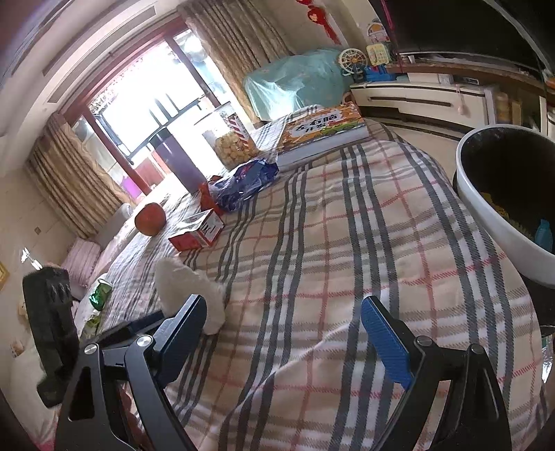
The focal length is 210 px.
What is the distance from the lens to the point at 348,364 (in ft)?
0.358

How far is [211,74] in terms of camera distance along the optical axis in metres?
1.927

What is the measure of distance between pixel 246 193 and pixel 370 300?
0.775 ft

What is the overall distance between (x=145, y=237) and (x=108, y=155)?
250.9cm

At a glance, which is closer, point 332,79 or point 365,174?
point 365,174

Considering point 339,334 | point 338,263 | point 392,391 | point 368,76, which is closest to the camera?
point 392,391

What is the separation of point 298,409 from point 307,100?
5.892ft

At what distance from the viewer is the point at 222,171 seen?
0.519 metres

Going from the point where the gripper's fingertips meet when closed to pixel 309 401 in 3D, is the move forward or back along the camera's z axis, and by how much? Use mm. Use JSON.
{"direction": "back", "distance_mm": 24}

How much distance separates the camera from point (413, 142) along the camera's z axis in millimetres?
1027

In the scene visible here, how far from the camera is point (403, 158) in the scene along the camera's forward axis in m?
0.195

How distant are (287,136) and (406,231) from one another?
301mm

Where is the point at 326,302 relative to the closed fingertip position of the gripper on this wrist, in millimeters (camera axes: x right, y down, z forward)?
(32, 10, 21)

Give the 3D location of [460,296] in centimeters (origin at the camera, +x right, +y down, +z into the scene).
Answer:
(11.0, 3.6, 9.4)

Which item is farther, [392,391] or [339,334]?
[339,334]

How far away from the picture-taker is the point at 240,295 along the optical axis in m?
0.198

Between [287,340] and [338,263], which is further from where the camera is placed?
[338,263]

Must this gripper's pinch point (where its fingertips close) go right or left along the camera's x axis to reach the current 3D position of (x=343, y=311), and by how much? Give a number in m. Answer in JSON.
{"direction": "right", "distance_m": 0.042}

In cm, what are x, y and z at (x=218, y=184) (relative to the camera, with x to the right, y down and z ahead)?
(-9.3, -7.8, 29.4)

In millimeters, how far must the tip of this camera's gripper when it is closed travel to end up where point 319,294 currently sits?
40

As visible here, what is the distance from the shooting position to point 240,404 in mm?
115

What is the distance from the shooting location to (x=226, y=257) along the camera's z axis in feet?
0.807

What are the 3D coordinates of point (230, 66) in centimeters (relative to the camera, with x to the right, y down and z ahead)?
(-57.7, -191.3, 176.0)

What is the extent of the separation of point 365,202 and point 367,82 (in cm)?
172.5

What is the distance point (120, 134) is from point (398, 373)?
168.56 inches

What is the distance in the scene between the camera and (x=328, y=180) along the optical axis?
0.239m

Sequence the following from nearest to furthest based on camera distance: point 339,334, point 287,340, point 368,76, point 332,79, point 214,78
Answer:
point 339,334 → point 287,340 → point 368,76 → point 332,79 → point 214,78
